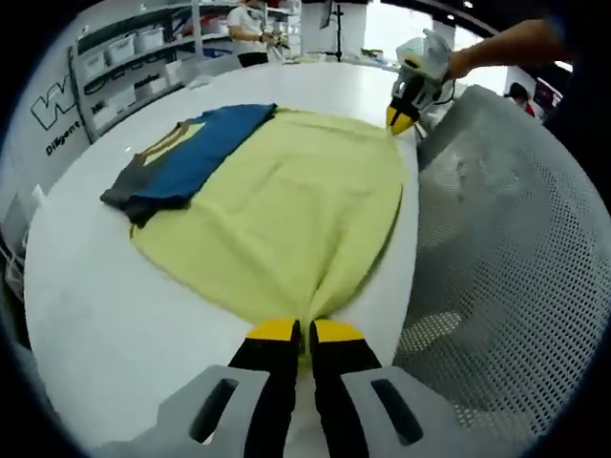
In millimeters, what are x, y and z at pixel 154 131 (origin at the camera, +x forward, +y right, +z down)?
(350, -387, -242)

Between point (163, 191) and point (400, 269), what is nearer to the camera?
point (400, 269)

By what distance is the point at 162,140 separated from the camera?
0.295 m

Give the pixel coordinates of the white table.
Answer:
(86,305)

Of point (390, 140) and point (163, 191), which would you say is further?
point (390, 140)

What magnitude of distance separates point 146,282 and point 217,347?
0.088 m

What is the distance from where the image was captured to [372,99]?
1.525 feet

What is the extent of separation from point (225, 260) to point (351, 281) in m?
0.098

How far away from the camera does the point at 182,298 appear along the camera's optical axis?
12.6cm

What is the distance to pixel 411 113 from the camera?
0.259m

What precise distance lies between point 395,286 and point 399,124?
0.881ft

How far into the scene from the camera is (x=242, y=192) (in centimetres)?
20.0

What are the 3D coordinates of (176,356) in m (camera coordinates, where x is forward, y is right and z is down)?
(0.097, -0.093, 0.089)

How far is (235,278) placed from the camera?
5.56 inches

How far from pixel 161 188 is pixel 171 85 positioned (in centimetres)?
242.0

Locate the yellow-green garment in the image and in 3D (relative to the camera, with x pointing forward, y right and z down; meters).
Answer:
(286, 215), at (0.183, -0.021, -0.012)

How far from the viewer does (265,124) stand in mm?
309

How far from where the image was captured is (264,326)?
0.315 ft
